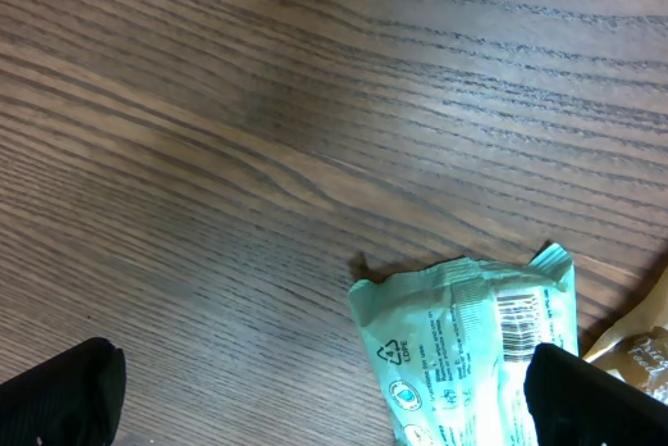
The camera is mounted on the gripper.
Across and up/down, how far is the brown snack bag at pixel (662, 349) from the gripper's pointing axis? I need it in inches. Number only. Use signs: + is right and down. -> [5.1, 1.6]
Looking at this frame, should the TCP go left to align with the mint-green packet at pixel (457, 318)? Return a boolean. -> false
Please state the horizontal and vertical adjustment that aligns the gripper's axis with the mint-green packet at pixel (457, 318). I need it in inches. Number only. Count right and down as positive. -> [2.0, 1.0]
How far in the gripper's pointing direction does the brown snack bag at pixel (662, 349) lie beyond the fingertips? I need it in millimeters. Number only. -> 47
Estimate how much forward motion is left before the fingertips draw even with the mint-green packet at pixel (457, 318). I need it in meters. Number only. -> 0.046
